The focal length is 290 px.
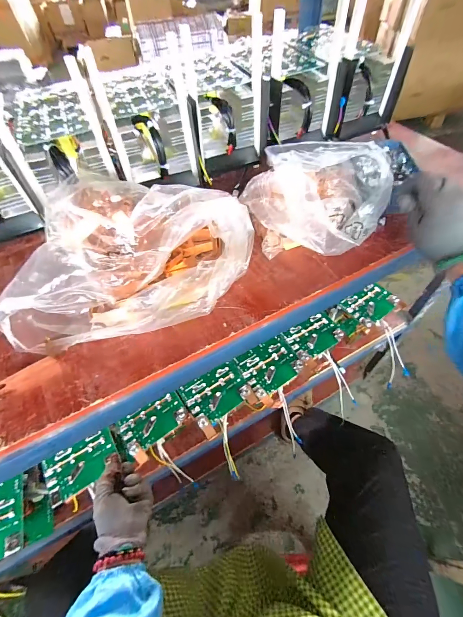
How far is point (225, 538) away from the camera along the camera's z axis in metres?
1.005

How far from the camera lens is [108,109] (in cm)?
41.2

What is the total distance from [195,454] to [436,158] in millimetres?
816

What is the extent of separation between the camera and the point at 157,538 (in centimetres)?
100.0

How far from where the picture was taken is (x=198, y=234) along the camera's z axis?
48.2cm

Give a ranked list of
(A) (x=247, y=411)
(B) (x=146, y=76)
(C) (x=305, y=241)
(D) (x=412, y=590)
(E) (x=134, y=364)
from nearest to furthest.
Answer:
1. (E) (x=134, y=364)
2. (C) (x=305, y=241)
3. (D) (x=412, y=590)
4. (B) (x=146, y=76)
5. (A) (x=247, y=411)

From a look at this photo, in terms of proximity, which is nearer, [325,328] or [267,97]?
[267,97]

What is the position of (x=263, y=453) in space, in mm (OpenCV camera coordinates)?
(124, 563, 1130)

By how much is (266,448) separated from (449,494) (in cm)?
68.7

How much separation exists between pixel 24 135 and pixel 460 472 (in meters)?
1.563

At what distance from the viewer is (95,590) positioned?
373mm

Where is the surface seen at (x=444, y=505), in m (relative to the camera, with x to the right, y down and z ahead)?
(0.793, 0.731, 1.081)

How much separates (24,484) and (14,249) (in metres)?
0.425

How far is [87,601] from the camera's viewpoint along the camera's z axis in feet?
1.199

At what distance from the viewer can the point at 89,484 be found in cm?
52.0

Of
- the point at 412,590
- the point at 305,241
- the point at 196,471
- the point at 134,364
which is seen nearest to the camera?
the point at 134,364

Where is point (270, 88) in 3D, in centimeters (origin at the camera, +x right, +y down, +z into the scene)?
(6.5, -36.5, 48.3)

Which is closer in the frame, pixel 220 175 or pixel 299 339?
pixel 220 175

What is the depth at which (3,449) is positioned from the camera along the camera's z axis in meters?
0.306

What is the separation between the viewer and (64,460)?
53.7 cm

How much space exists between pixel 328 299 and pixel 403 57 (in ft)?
1.550

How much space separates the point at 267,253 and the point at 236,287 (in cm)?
7.1

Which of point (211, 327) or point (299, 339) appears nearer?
point (211, 327)
